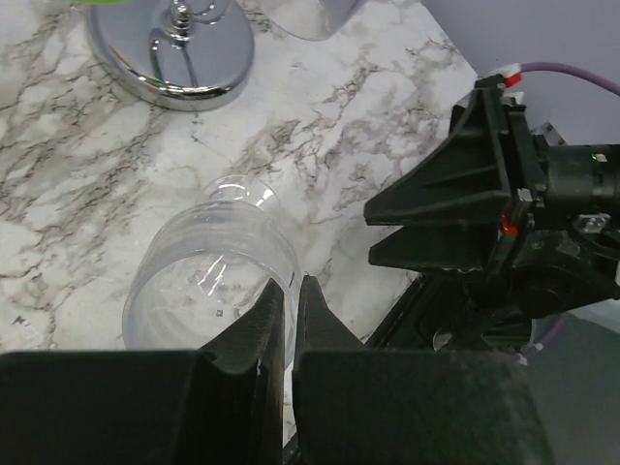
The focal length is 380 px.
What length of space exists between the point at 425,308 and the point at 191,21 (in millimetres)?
358

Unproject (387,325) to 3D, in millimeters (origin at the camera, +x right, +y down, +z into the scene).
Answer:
(74, 89, 381)

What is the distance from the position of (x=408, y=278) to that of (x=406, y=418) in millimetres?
389

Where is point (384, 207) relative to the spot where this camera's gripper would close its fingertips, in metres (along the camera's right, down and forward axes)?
(0.050, -0.037, 0.083)

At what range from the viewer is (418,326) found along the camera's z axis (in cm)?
39.1

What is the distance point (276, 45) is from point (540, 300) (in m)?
0.362

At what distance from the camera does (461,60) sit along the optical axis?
535mm

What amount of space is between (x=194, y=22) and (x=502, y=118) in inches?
10.96

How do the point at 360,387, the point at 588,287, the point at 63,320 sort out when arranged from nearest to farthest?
the point at 360,387
the point at 63,320
the point at 588,287

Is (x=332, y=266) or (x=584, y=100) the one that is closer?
(x=332, y=266)

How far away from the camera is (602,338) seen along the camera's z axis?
511 millimetres

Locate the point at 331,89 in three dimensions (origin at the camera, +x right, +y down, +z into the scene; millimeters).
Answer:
(21, -165, 423)

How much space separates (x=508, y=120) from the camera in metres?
0.247

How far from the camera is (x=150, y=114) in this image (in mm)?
332

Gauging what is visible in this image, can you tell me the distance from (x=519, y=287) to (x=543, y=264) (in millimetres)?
33

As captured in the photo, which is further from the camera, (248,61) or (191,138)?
(248,61)

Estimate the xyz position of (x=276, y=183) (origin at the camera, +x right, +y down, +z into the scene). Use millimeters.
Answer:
(-35, -52, 368)

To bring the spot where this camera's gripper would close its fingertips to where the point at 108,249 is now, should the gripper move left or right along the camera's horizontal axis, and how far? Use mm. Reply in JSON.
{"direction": "left", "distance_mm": 153}

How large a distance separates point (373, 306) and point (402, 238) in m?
0.126

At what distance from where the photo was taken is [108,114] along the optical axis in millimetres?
317

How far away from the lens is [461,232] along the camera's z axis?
270 mm

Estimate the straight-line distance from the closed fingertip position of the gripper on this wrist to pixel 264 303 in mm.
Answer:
38

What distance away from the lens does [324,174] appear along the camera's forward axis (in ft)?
1.289

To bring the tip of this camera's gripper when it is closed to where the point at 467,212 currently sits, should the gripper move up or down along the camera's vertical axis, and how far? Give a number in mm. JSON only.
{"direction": "up", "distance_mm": 33}

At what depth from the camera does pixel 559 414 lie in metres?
0.446

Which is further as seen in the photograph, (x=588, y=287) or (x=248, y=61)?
(x=248, y=61)

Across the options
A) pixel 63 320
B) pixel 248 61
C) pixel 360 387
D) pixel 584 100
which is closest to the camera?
pixel 360 387
